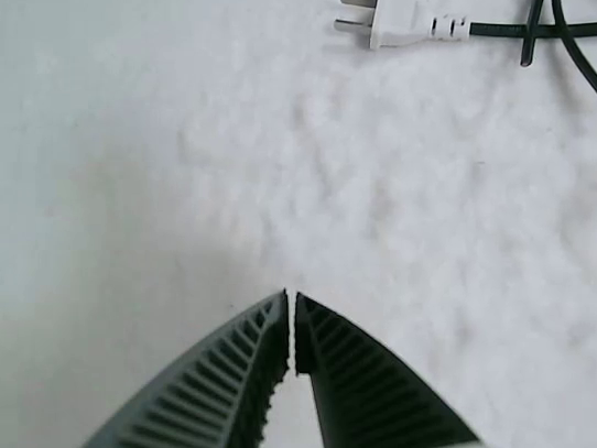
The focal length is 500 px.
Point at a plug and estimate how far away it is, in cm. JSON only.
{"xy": [399, 21], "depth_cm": 19.1}
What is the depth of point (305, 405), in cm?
17.0
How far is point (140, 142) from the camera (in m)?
0.211
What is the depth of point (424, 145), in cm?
18.7
